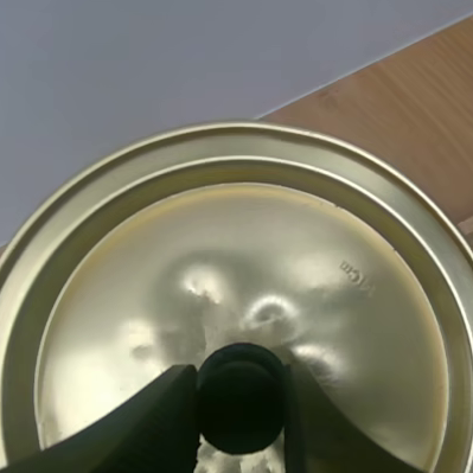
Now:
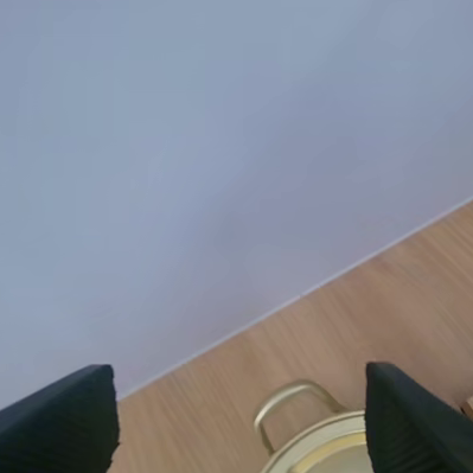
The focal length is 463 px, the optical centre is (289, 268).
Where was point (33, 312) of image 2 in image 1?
out of view
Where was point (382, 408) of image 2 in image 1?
on the gripper
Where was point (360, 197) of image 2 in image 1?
out of view
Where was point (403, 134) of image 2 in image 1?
out of view
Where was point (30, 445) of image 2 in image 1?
on the gripper
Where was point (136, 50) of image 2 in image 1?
out of view
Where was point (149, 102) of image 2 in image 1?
out of view
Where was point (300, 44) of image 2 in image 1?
out of view
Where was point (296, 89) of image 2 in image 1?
out of view
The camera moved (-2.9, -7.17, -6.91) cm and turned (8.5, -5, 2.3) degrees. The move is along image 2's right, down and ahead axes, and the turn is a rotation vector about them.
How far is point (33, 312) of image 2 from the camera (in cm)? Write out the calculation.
Same point in image 1: out of view, so can't triangulate
Estimated depth ≈ 27.2 cm
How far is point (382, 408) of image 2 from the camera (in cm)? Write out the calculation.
Same point in image 1: it moves with the camera, so can't triangulate
Estimated depth ≈ 10.2 cm
